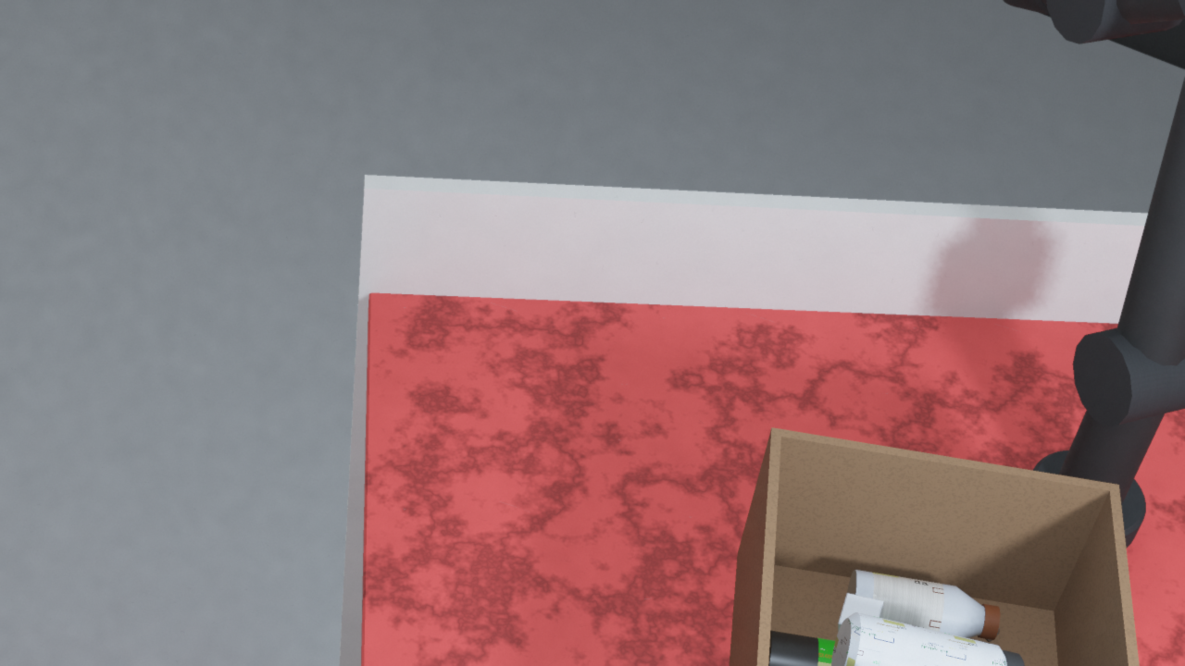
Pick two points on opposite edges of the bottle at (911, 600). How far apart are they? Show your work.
True size: about 13.6 cm
Opposite edges: (848, 585), (999, 621)
Apparent size = sqrt((999 - 848)^2 + (621 - 585)^2) = 155 px
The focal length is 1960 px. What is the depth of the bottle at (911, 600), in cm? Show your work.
Distance from the camera = focal length * true size / apparent size = 1960 * 13.6 / 155 = 172.0 cm
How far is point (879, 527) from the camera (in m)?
1.730
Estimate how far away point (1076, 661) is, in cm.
168.1
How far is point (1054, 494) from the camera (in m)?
1.676
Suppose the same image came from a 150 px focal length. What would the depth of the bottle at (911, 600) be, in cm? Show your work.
Distance from the camera = focal length * true size / apparent size = 150 * 13.6 / 155 = 13.2 cm
